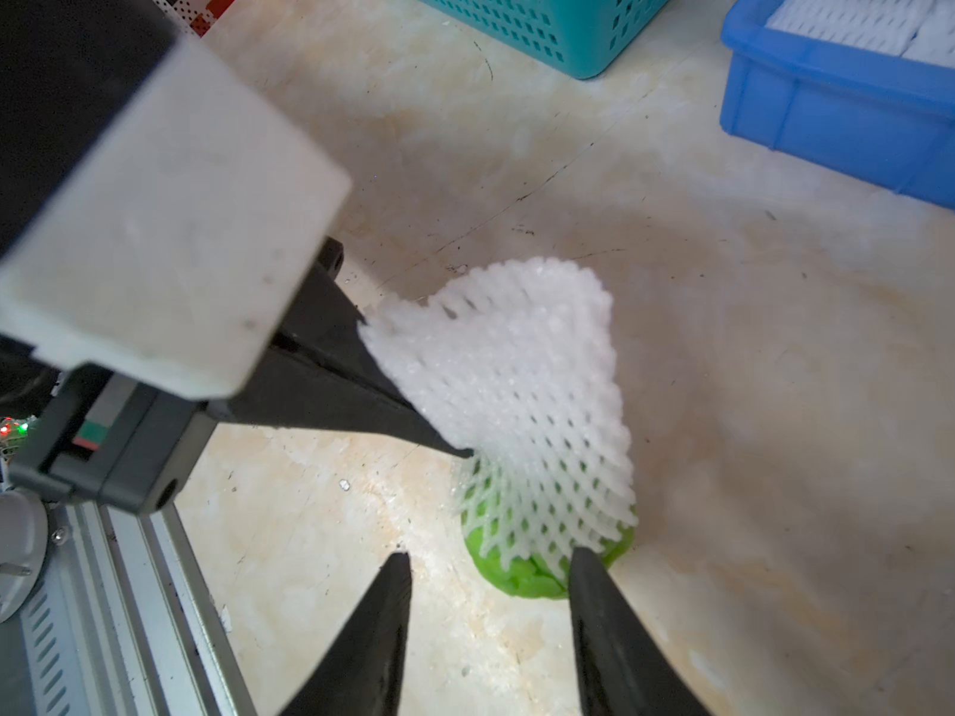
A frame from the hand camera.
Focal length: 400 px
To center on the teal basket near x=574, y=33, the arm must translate right.
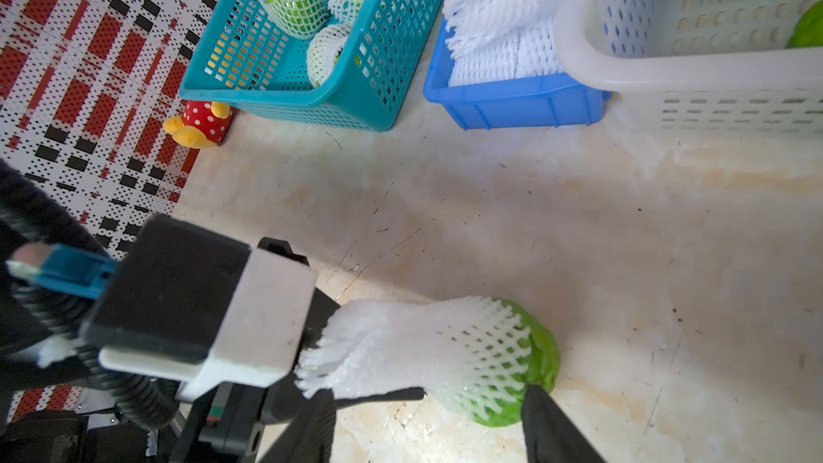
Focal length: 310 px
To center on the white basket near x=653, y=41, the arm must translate right.
